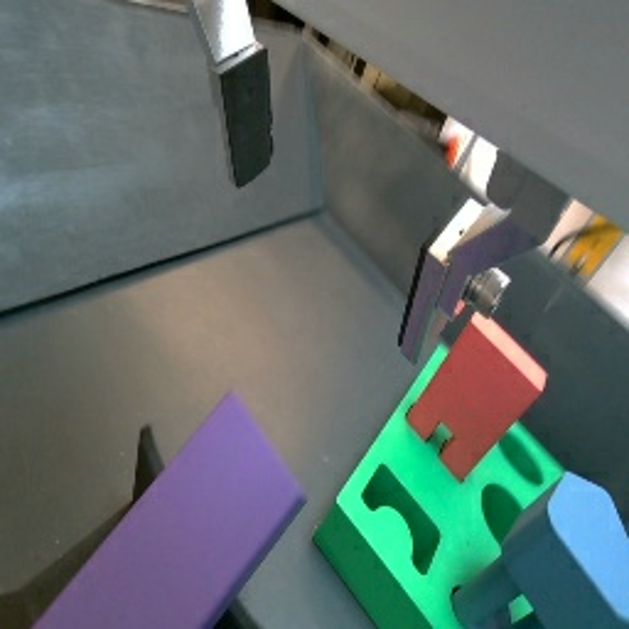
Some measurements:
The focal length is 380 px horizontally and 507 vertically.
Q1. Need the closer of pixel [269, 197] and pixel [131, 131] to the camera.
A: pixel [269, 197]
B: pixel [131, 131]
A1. B

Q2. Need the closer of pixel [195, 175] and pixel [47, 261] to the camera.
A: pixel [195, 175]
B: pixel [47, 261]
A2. B

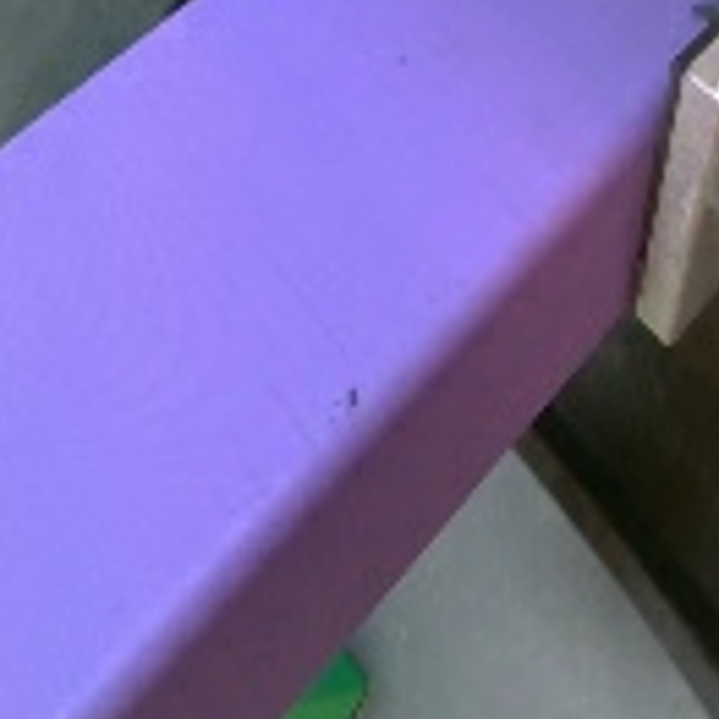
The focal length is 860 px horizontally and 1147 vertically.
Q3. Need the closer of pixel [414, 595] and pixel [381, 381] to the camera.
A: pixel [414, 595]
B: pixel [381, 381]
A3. B

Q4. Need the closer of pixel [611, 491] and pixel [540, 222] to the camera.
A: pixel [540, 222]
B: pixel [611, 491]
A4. A

